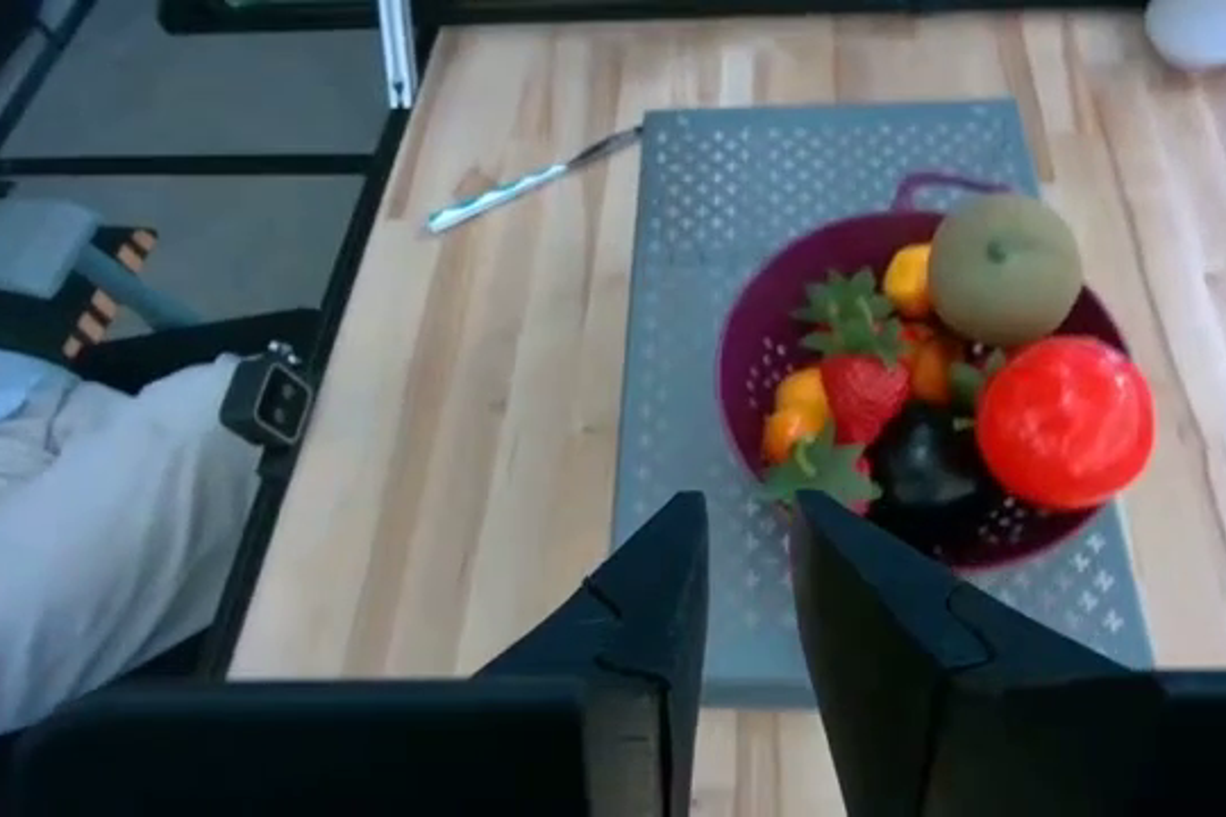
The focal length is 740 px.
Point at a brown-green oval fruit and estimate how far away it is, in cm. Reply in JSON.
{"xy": [1006, 253], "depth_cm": 23.7}
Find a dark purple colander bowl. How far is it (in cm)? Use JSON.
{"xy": [1018, 529], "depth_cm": 25.4}
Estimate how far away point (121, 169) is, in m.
1.876
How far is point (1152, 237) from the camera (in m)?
0.536
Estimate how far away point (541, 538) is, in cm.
46.0
